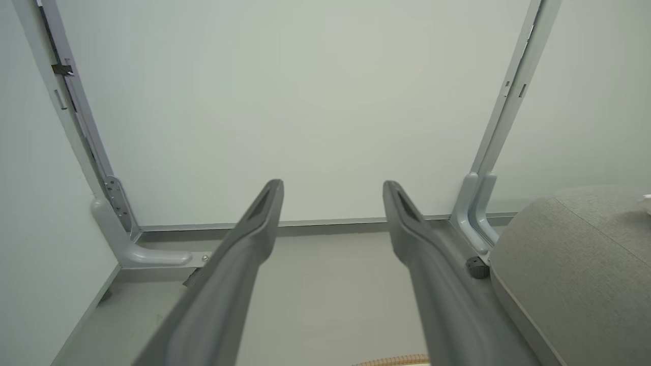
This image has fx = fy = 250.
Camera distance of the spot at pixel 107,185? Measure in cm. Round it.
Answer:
about 58cm
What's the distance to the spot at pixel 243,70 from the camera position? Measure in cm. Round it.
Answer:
about 51cm
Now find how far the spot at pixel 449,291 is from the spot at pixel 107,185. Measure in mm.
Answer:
about 765mm
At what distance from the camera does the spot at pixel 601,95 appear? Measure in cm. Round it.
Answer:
about 66cm
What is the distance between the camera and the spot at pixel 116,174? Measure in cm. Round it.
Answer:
about 58cm
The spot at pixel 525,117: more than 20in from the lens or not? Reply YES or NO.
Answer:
YES
